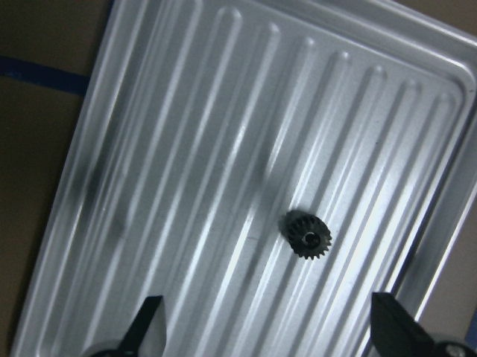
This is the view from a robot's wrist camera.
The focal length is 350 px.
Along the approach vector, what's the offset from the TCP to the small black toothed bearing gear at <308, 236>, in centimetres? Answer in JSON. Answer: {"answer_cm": 2.5}
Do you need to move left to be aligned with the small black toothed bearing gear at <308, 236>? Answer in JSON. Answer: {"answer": false}
